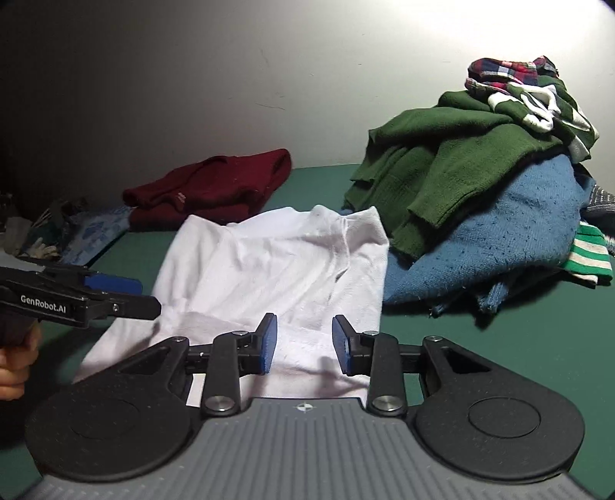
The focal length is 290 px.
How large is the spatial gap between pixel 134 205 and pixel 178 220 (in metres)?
0.13

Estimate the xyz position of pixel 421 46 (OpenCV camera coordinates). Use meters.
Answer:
(0.185, -0.330, 0.349)

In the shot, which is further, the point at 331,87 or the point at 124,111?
the point at 124,111

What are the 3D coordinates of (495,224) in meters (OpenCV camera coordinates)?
(0.156, -0.022, 0.199)

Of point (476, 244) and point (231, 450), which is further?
point (476, 244)

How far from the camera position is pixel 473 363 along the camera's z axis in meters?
0.07

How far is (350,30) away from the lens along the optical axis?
1.203 ft

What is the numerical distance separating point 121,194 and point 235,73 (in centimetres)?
55.1

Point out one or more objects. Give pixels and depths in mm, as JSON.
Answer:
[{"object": "blue knit", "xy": [499, 246], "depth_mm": 185}, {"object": "folded maroon sweater", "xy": [207, 188], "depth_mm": 392}, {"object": "white shirt", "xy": [277, 261], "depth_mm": 276}, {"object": "green sweater", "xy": [461, 162], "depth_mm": 224}, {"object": "green table", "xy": [499, 345], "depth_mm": 170}]

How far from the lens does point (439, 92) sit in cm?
38.7

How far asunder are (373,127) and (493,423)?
49.3 centimetres

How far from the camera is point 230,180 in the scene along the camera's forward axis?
0.39 m

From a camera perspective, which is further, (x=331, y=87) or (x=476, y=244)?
(x=331, y=87)

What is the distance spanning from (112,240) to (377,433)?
0.53 meters

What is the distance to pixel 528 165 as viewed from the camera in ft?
0.66

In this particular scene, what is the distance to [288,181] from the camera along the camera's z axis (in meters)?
0.47

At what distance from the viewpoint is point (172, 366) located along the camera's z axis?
6.9 cm

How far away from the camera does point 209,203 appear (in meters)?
0.39
